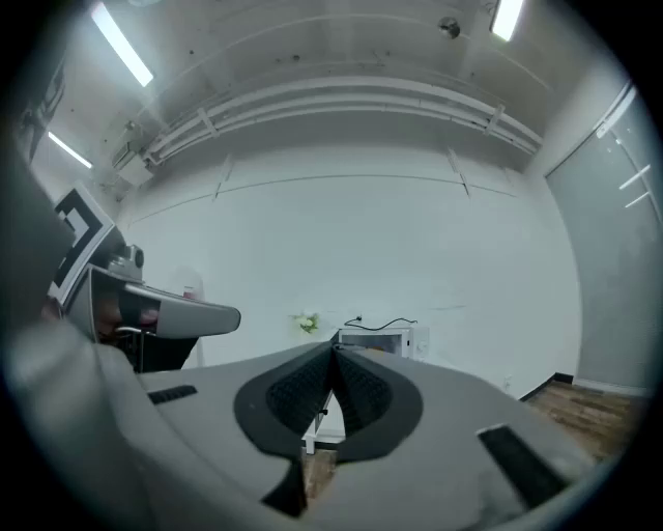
**depth from camera for the microwave at pixel (378, 339)
Roughly is fine.**
90cm.

**Please compare the spot at (270, 129) and the spot at (423, 212) and say which is nearer to the camera.**
The spot at (423, 212).

**How far is the spot at (465, 301) from where the picture was taken? Roughly is fine.**
95cm.

**Check: the spot at (459, 205) nearer than 240cm to camera? (Y/N)**
Y.

**Distance from the microwave at pixel (378, 339) to the spot at (429, 171)? Roughly is fine.**
157cm.

**How far from the camera would you say the spot at (278, 262) is? Roughly is fine.**
116cm.

**Am I right that the spot at (429, 171) is closer to the camera than the spot at (445, 230), or not? (Y/N)**
N.

